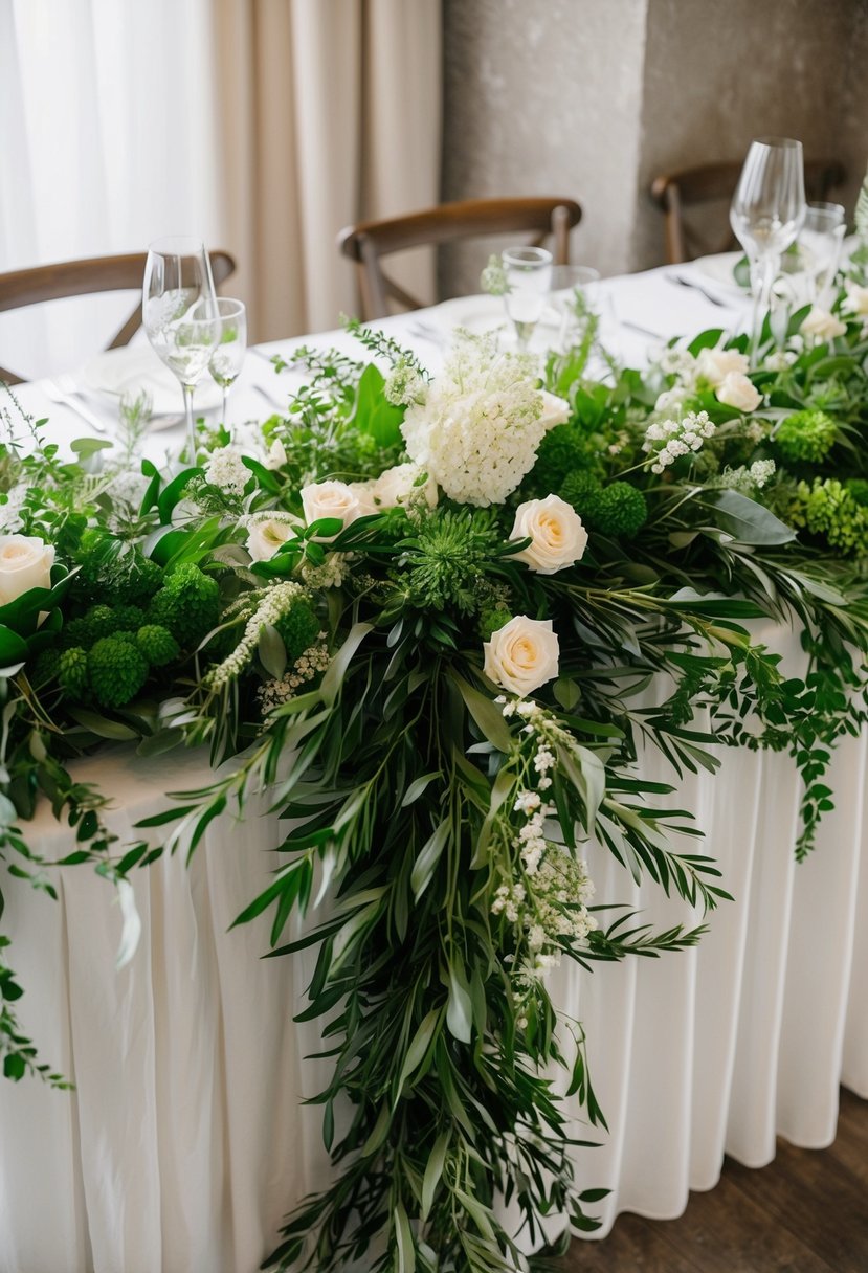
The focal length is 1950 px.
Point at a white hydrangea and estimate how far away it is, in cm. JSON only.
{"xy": [482, 422], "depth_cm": 150.3}
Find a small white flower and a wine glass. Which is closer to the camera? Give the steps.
Small white flower: at (549, 534), depth: about 152.0 cm
Wine glass: at (768, 214), depth: about 205.9 cm
Compare the depths: 152.0 < 205.9
Closer to the camera: small white flower
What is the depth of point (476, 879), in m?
1.453
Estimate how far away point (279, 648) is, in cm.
146.3
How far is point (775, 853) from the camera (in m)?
1.808
